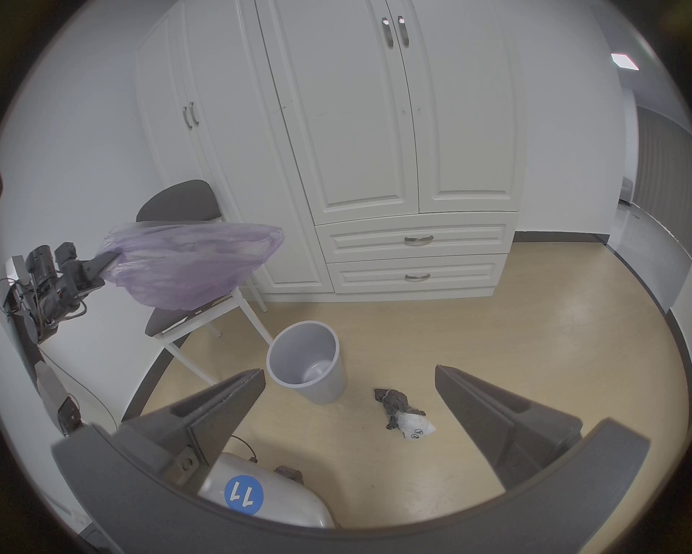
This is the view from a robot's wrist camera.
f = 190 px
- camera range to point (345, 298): 971 millimetres
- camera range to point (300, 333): 622 millimetres
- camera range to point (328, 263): 835 millimetres
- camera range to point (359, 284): 881 millimetres
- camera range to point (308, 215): 700 millimetres
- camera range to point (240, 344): 877 millimetres
